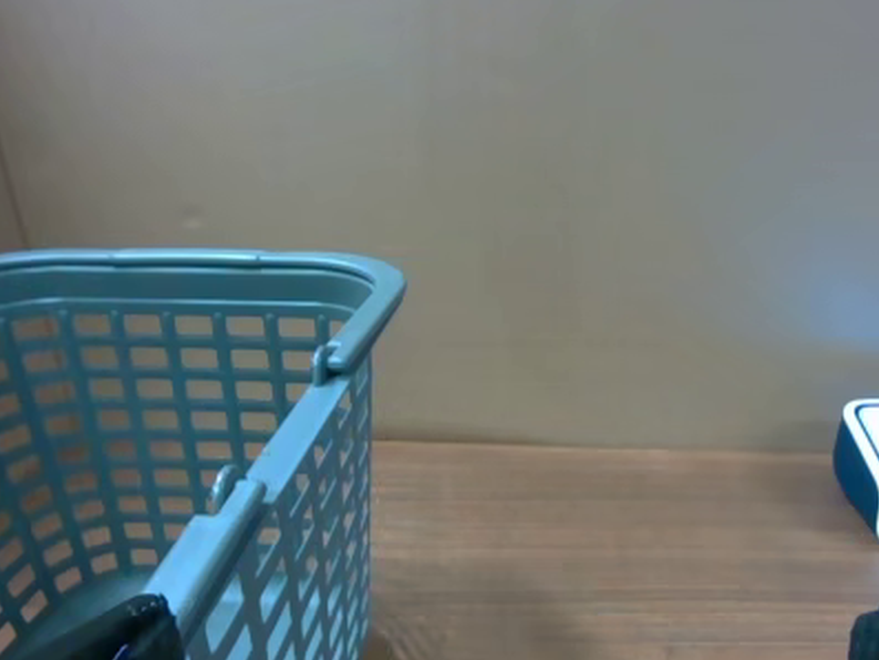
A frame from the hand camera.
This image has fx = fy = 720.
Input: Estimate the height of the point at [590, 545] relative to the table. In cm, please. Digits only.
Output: 0.0
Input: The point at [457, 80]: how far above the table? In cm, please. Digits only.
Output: 36.9
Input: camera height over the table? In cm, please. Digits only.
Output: 41.0
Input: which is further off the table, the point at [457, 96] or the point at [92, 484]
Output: point at [457, 96]
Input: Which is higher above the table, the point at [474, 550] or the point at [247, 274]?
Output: point at [247, 274]
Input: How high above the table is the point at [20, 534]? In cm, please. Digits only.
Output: 10.1
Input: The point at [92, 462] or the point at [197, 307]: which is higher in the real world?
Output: point at [197, 307]
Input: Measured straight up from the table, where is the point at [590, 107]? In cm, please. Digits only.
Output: 34.6
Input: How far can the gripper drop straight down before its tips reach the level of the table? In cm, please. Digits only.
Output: 33.8
